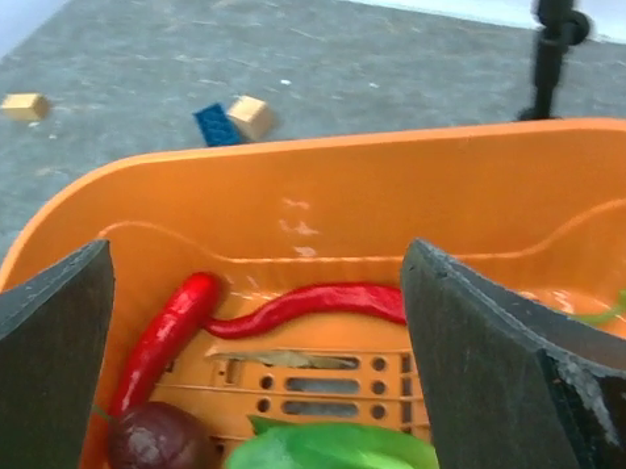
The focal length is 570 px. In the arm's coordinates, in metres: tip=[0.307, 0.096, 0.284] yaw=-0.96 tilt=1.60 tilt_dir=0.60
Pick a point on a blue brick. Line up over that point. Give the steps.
Blue brick: pixel (217, 128)
Where the gripper would land: (351, 449)
Offset right in the picture: about -0.112 m
Offset up in the picture: about 0.335 m
Picture right, in the arm's axes = (cos(yaw), sin(yaw)) = (cos(-0.96), sin(-0.96)) = (0.574, -0.819)
Picture up, in the arm's axes = (-sin(yaw), cos(yaw)) = (0.819, 0.574)
Move = offset right * picture right + offset up * picture up = -0.112 * (0.574, -0.819) + 0.335 * (0.819, 0.574) = (0.210, 0.284) m
New position = tip + move = (0.307, 0.096) + (0.210, 0.284) = (0.517, 0.380) m
Length of the move = sqrt(0.210^2 + 0.284^2) = 0.353 m
Lined up before the move (within 0.02 m)? 0.353 >= 0.02, so no
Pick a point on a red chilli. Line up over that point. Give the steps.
Red chilli: pixel (190, 308)
Where the gripper would land: (351, 449)
Offset right in the picture: about -0.111 m
Offset up in the picture: about 0.115 m
Picture right, in the arm's axes = (cos(yaw), sin(yaw)) = (cos(-0.96), sin(-0.96)) = (0.574, -0.819)
Picture up, in the arm's axes = (-sin(yaw), cos(yaw)) = (0.819, 0.574)
Move = offset right * picture right + offset up * picture up = -0.111 * (0.574, -0.819) + 0.115 * (0.819, 0.574) = (0.030, 0.157) m
New position = tip + move = (0.307, 0.096) + (0.030, 0.157) = (0.337, 0.253) m
Length of the move = sqrt(0.030^2 + 0.157^2) = 0.160 m
Lined up before the move (within 0.02 m)? 0.160 >= 0.02, so no
